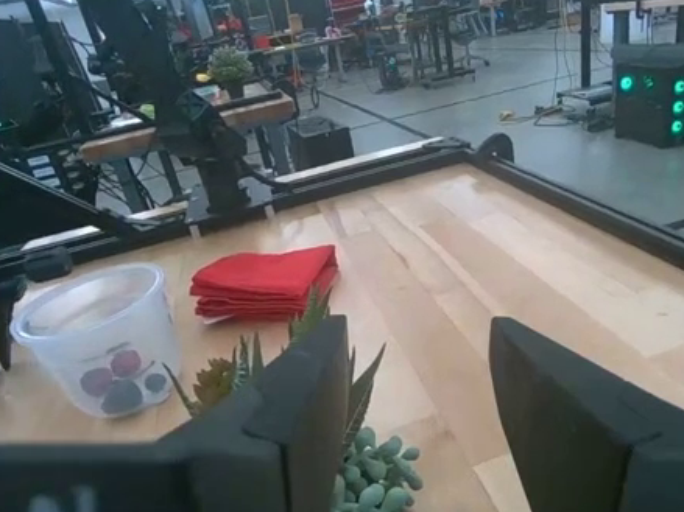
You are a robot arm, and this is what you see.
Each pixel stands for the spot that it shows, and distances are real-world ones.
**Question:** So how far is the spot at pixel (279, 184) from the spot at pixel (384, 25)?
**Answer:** The real-world distance between the spot at pixel (279, 184) and the spot at pixel (384, 25) is approximately 430.2 cm.

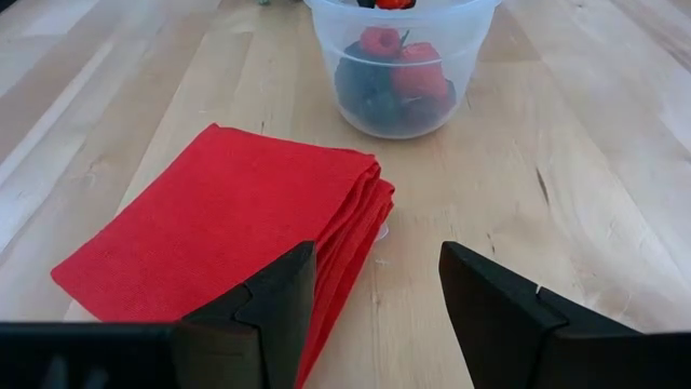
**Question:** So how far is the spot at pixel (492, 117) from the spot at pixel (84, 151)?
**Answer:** The real-world distance between the spot at pixel (492, 117) and the spot at pixel (84, 151) is approximately 27.0 cm.

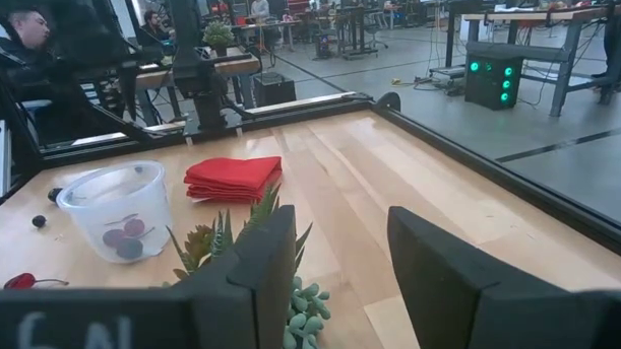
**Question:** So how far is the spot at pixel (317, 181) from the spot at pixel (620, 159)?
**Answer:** The real-world distance between the spot at pixel (317, 181) and the spot at pixel (620, 159) is approximately 261.1 cm.

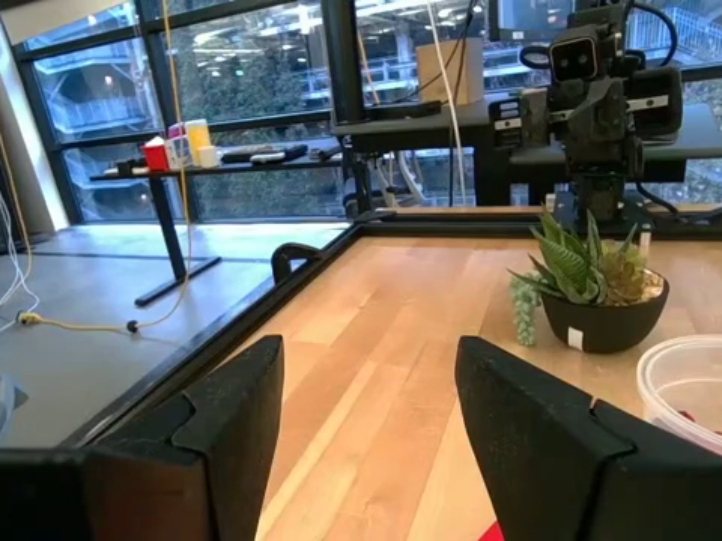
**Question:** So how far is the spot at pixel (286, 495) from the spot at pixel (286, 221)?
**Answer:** The real-world distance between the spot at pixel (286, 495) and the spot at pixel (286, 221) is approximately 320.1 cm.

